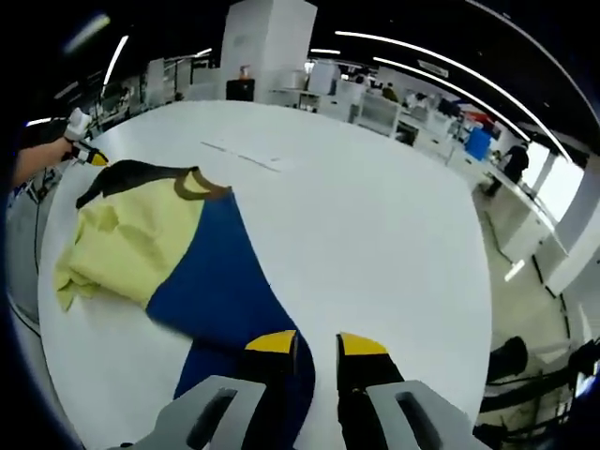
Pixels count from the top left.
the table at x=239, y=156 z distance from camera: 39.2 cm
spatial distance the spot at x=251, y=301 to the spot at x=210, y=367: 7.4 cm
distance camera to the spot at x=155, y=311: 14.0 cm
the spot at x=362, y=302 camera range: 19.8 cm
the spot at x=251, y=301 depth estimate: 17.4 cm
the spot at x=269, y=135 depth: 50.4 cm
